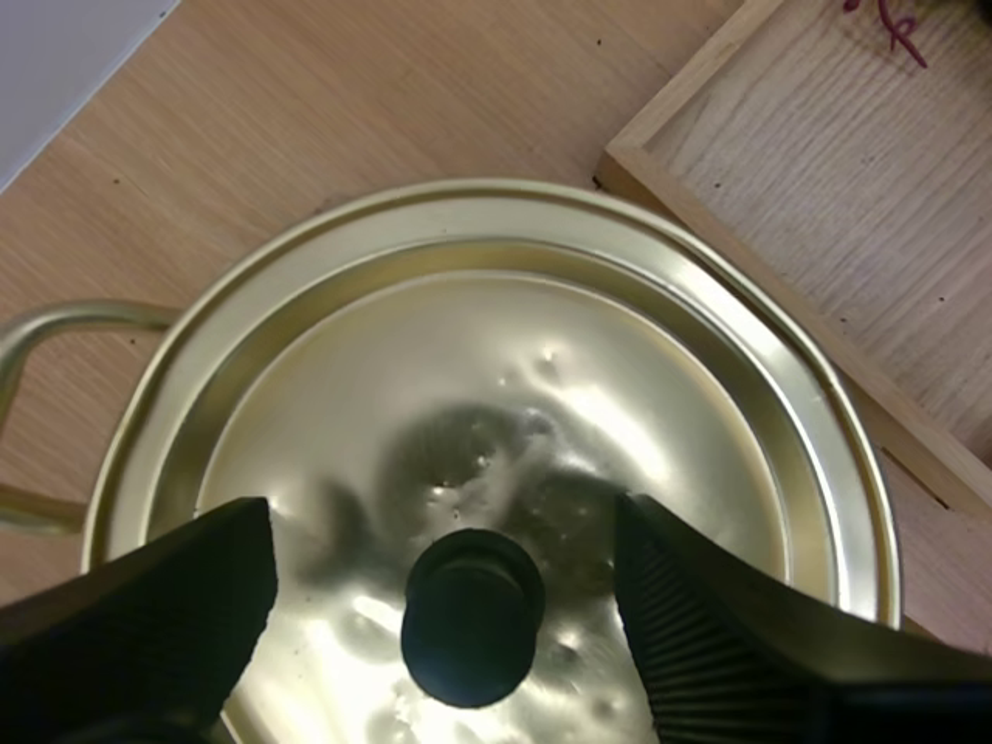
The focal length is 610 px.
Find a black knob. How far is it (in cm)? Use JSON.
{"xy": [473, 616], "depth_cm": 9.9}
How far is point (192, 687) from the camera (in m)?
0.09
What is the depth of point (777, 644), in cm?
6.0
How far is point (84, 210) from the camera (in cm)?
20.5
